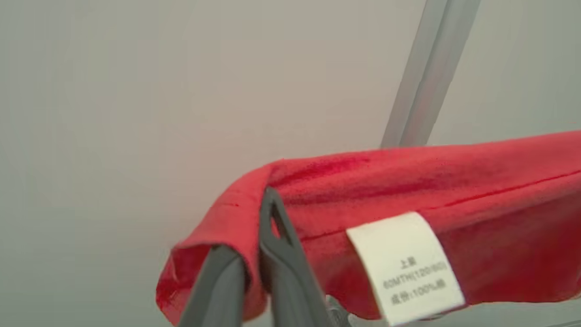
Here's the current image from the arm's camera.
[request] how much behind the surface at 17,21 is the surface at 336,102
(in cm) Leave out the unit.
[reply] 13.2
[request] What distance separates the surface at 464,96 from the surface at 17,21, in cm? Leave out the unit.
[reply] 47.1
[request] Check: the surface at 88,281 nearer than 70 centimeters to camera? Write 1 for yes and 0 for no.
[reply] 1
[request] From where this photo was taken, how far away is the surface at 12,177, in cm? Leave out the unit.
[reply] 25.5
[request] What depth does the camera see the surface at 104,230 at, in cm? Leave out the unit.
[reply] 30.5
